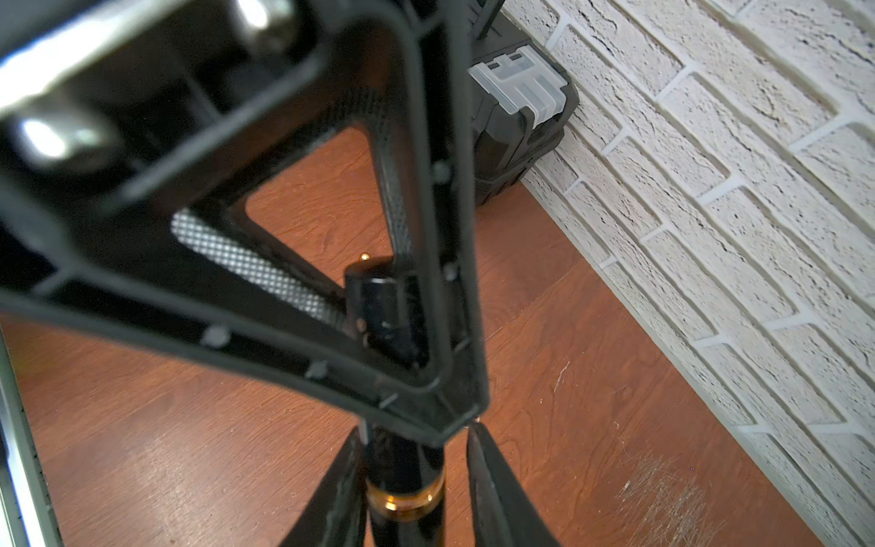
Are my fingertips within 1 cm of the lipstick at x=404, y=497?
Answer:
no
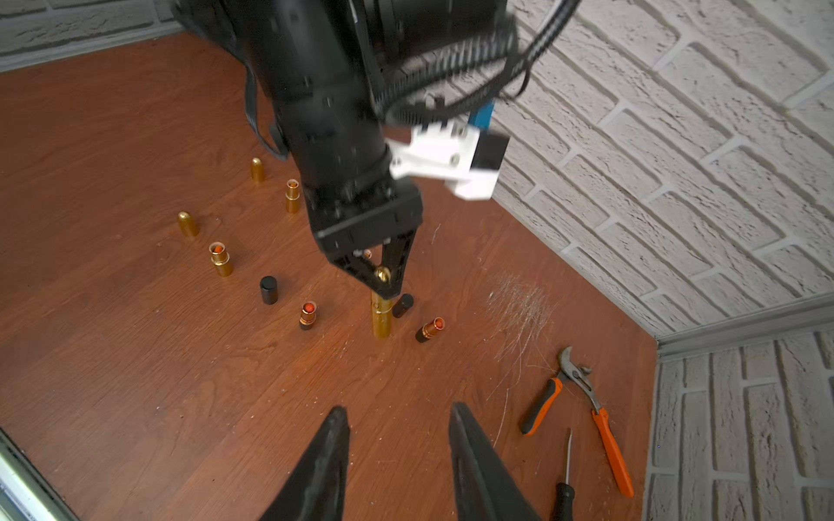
Are my fingertips within 20 cm of the orange-handled pliers at x=544, y=407?
Answer:
no
